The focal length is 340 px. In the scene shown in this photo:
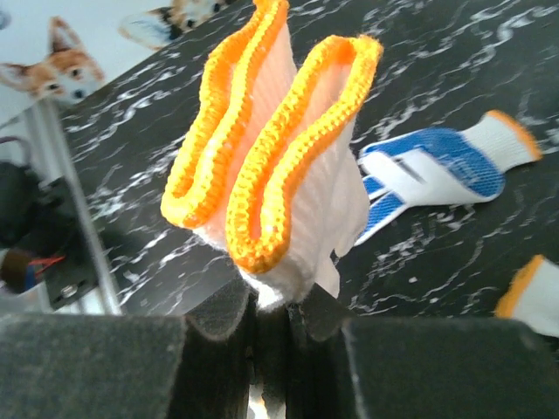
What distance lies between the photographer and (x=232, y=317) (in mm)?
76

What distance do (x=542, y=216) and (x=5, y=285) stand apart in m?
0.656

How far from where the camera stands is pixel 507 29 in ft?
1.464

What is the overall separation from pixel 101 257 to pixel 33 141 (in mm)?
295

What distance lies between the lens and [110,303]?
0.415 m

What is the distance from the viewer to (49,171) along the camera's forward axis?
0.540 m

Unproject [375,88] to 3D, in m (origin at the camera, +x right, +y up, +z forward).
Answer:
(0.127, 0.167, 0.456)

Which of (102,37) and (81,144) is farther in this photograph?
(102,37)

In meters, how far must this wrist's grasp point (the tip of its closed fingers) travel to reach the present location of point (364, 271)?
0.231

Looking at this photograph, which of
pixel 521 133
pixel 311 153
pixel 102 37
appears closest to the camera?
pixel 311 153

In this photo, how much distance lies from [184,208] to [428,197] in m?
0.337

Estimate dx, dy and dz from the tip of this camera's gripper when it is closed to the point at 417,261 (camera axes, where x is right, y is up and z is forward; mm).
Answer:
(142, -30, 200)

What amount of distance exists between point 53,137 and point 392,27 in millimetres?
572

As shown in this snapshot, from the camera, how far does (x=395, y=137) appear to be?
41.6cm

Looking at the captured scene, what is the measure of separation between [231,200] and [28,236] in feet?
1.485

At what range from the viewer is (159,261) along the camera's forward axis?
42.2 cm

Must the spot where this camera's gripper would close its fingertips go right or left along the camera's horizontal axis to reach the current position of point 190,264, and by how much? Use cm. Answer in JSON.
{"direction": "left", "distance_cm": 10.4}

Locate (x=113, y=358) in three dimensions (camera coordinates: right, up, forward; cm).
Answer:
(-1.5, -1.3, 3.1)

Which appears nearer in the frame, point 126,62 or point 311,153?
point 311,153

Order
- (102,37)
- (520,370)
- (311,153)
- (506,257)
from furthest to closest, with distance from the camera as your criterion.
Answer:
(102,37) > (506,257) > (311,153) > (520,370)

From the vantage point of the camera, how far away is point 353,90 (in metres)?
0.081

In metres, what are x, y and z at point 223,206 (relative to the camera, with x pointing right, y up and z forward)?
(-0.011, 0.001, 0.067)

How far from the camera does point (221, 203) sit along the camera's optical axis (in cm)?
6.7

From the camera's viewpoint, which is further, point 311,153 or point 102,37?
point 102,37

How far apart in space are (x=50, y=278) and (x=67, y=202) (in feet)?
0.368

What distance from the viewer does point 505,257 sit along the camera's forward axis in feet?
1.086

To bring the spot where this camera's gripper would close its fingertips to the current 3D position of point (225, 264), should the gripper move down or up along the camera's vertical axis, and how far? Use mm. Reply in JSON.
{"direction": "down", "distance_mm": 40}
